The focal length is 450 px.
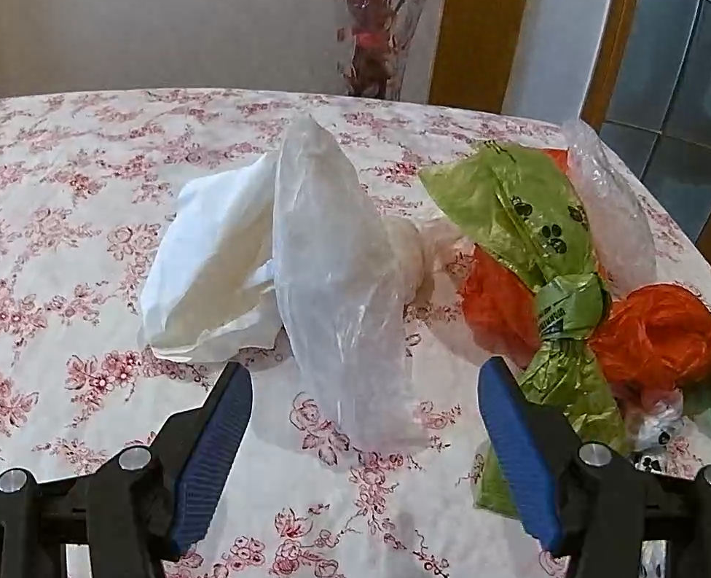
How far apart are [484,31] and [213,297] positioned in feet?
2.693

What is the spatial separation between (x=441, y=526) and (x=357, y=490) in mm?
35

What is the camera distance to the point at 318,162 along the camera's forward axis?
0.169m

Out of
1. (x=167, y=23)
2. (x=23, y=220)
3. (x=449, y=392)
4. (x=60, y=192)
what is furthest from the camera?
(x=167, y=23)

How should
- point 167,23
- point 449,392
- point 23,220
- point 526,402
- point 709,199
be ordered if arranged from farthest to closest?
point 709,199 > point 167,23 > point 23,220 > point 449,392 > point 526,402

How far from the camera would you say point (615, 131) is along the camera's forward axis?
1203 mm

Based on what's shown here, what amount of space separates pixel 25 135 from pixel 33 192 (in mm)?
144

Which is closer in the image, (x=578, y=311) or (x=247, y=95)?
(x=578, y=311)

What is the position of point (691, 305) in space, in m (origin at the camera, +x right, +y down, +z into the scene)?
(0.161, 0.011, 0.172)

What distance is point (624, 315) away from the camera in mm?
172

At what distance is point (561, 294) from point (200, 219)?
152 mm

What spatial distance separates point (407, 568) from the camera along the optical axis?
13.7cm

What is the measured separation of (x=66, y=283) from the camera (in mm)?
218

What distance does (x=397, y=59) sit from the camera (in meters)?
0.533

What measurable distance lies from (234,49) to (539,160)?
778 millimetres

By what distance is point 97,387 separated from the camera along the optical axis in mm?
175

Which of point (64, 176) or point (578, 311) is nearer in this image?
point (578, 311)

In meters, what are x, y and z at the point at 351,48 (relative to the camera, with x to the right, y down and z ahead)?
(-0.007, -0.307, 0.518)

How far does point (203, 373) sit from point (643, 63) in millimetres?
1457

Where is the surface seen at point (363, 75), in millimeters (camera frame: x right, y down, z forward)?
(9, -279, 542)

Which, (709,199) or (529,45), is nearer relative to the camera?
(529,45)

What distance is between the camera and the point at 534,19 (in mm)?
737

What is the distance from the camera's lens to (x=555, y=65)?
80.4cm
